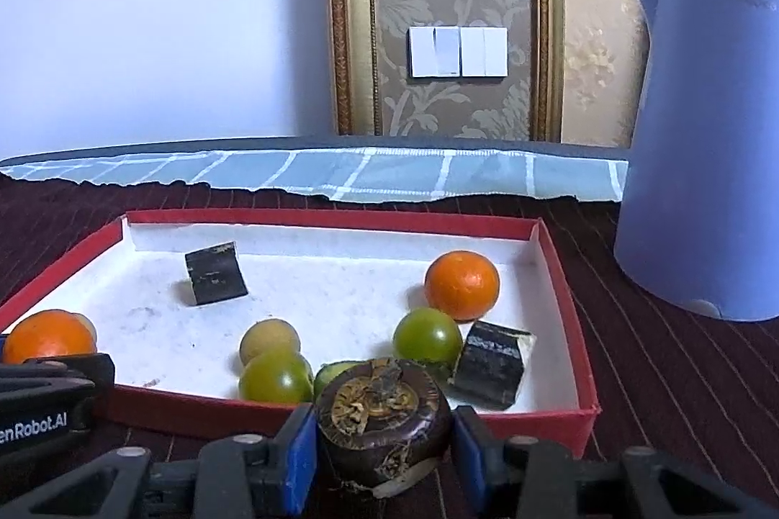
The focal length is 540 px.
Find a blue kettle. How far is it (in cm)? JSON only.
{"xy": [727, 200], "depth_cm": 27.0}
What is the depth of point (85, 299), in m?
0.336
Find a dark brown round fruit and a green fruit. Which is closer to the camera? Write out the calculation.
Dark brown round fruit: at (384, 414), depth ≈ 13.2 cm
Green fruit: at (279, 376), depth ≈ 22.1 cm
Depths: 13.2 < 22.1
Answer: dark brown round fruit
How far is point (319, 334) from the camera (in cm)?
29.5
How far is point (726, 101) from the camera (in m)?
0.251
